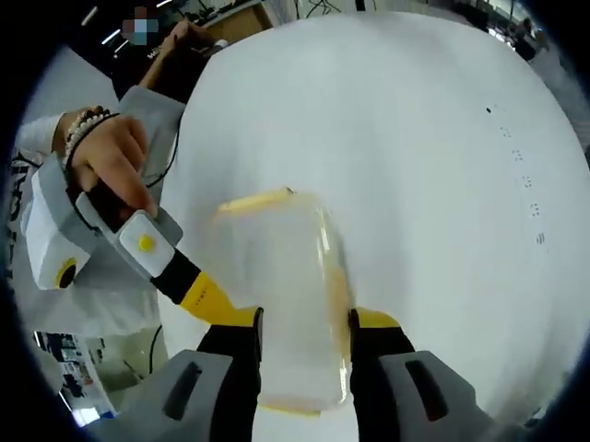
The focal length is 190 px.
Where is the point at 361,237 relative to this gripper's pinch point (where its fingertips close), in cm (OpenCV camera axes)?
(4.7, -4.2, 5.9)

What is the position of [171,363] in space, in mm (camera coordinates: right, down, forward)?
(-48, 51, 45)

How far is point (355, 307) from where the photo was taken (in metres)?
0.174

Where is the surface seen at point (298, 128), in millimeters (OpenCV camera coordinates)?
(-6, -126, 235)

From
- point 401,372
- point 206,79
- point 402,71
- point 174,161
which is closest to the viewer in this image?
point 401,372

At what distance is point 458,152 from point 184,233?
0.390 m

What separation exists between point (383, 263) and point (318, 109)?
0.698 feet

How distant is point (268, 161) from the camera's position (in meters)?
0.236

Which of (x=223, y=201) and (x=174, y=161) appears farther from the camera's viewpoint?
(x=174, y=161)

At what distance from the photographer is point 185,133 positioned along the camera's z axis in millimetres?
317

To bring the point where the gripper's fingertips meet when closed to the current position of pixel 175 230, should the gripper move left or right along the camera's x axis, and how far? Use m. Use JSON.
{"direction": "left", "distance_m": 0.099}

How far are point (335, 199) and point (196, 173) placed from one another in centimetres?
22.4

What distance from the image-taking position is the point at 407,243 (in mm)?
172

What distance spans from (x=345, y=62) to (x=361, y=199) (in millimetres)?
262

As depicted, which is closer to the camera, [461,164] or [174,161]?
[461,164]

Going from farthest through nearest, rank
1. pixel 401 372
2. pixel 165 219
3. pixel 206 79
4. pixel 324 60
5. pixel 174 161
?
pixel 206 79 > pixel 174 161 > pixel 324 60 > pixel 165 219 > pixel 401 372

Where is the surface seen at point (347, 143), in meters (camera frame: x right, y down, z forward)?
(0.052, -0.095, 0.211)

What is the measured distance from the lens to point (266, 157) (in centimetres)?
23.9

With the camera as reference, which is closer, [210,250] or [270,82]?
[210,250]

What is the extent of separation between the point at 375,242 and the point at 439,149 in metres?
0.140

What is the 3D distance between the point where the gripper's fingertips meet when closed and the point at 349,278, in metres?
0.064

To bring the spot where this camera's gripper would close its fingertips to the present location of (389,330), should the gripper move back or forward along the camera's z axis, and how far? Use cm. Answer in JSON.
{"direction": "back", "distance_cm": 5.3}

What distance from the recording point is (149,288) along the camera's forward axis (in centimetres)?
25.4

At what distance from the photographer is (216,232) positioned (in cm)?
23.1

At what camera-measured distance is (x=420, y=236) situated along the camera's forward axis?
0.170 m

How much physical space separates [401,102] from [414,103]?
19 millimetres

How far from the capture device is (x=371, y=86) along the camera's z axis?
22.1cm
